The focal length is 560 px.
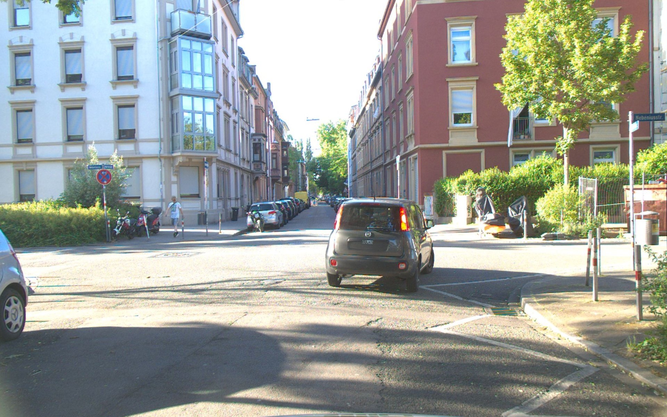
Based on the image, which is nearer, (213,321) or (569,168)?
(213,321)

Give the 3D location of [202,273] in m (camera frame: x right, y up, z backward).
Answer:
(-2.96, -1.41, -12.13)

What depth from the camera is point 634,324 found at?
6508 millimetres

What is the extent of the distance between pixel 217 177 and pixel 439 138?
47.0 feet

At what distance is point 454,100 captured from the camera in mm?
30258

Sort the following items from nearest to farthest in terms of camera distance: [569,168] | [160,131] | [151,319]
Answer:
[151,319]
[569,168]
[160,131]

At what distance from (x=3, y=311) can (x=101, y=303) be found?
2.35m

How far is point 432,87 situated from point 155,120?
15.8 m

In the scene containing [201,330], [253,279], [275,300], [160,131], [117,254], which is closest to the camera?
[201,330]

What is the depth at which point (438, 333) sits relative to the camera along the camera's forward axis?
21.3ft

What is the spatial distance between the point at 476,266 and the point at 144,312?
7443 millimetres

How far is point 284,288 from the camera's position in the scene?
9.60 m

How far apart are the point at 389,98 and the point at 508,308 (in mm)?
35807

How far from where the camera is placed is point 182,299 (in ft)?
29.2

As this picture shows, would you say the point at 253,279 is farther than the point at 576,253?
No

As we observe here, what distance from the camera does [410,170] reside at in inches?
1354

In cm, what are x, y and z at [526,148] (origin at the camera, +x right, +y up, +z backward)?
(993, 286, -2963)

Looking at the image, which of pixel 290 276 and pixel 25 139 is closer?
pixel 290 276

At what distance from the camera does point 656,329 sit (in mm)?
5493

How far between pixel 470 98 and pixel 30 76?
2582cm

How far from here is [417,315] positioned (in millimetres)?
7486

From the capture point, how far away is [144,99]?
106 feet

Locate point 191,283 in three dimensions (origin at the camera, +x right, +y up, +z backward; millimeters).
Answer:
(-2806, -1417, -10666)
